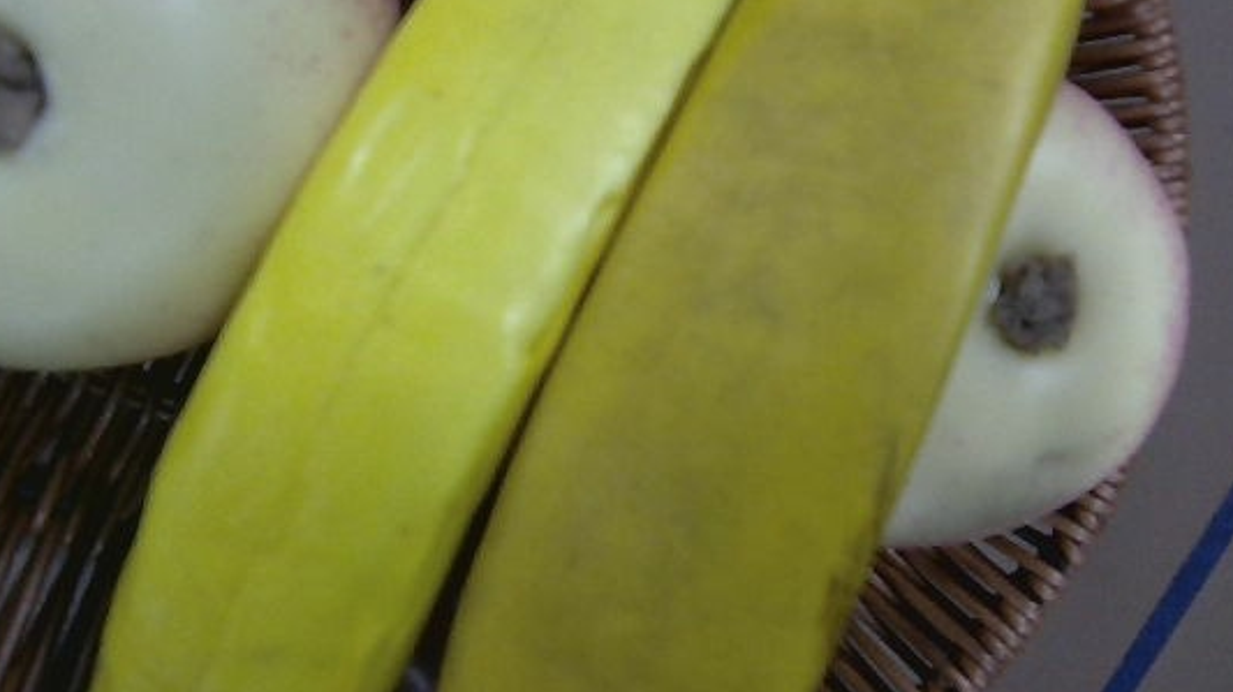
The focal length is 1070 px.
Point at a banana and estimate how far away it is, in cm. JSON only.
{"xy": [734, 406], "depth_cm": 10.5}
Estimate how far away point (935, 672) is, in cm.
20.8
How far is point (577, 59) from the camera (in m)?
0.114
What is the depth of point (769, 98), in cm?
11.0
